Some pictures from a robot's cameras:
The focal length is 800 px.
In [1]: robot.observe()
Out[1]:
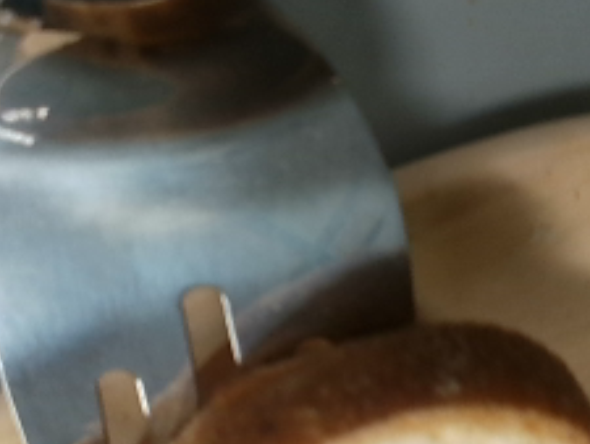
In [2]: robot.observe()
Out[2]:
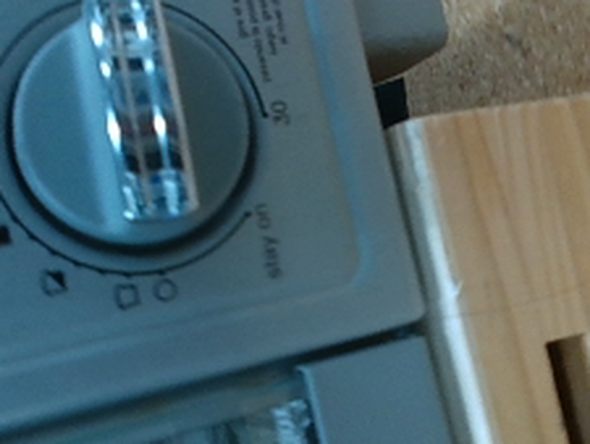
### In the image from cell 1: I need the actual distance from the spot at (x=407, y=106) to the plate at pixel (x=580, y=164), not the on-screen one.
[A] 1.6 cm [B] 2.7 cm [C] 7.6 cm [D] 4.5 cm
B

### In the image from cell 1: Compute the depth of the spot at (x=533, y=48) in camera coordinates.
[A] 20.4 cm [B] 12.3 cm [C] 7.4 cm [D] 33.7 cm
B

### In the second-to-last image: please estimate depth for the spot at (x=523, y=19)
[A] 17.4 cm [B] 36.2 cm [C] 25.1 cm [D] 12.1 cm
D

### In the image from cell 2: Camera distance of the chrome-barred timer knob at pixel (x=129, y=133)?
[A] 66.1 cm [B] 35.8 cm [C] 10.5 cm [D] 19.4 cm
C

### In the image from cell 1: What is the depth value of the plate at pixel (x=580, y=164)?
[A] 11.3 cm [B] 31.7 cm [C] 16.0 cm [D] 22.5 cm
A

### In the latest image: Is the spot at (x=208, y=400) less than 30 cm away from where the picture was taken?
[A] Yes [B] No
A

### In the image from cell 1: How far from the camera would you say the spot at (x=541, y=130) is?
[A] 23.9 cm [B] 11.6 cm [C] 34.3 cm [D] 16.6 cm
B

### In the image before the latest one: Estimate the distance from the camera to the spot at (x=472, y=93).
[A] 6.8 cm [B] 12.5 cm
B

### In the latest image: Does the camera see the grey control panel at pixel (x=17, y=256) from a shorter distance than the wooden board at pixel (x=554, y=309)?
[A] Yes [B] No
A

